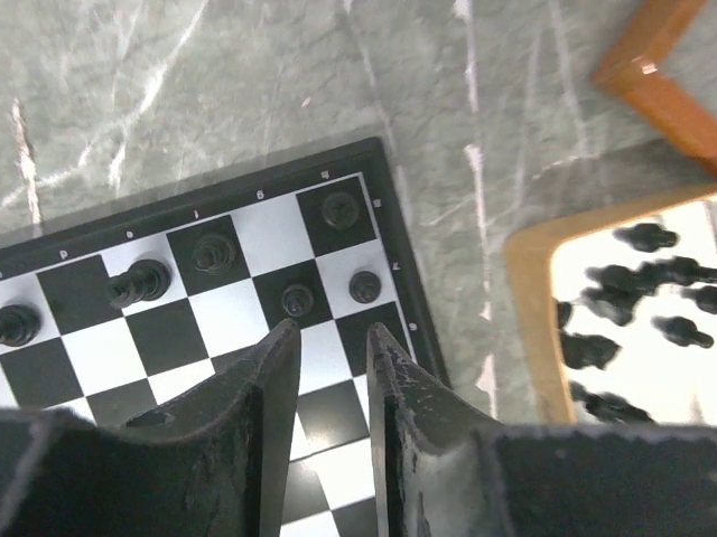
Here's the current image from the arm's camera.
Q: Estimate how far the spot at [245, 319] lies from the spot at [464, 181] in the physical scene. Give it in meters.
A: 0.131
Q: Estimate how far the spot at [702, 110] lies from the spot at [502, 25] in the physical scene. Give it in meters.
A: 0.105
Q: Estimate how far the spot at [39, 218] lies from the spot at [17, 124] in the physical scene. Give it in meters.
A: 0.046
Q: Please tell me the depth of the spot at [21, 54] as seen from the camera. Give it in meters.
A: 0.226
